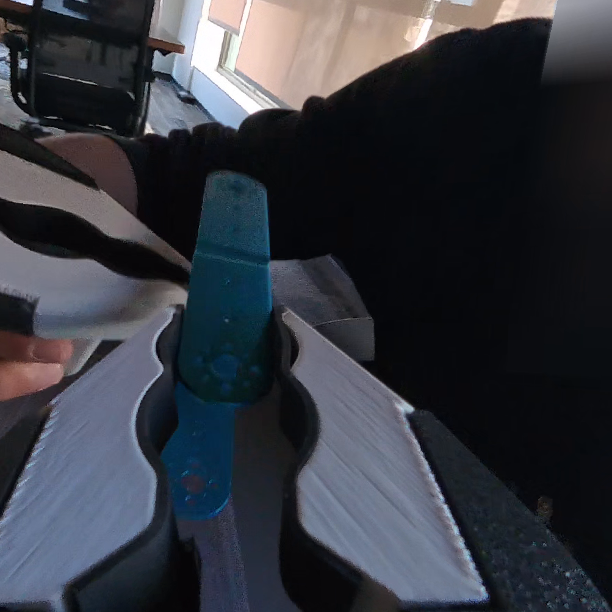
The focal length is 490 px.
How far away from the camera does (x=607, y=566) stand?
326mm

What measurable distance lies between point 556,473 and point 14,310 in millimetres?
347

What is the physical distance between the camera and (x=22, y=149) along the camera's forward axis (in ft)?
0.564

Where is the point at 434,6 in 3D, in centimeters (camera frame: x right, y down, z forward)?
(55.4, -134.7, 252.9)

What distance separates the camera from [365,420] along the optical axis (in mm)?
93

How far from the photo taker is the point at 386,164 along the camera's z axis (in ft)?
1.310

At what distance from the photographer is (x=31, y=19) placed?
1901mm

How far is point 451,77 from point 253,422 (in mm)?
274

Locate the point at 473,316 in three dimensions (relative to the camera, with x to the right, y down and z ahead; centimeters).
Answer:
(11.8, 1.1, 38.4)

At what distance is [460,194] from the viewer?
37.6cm

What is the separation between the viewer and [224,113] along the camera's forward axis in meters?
4.446

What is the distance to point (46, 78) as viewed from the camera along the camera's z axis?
2.012 m

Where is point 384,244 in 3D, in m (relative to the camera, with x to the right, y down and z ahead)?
(0.060, -0.046, 0.421)

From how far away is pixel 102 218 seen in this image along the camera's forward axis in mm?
166
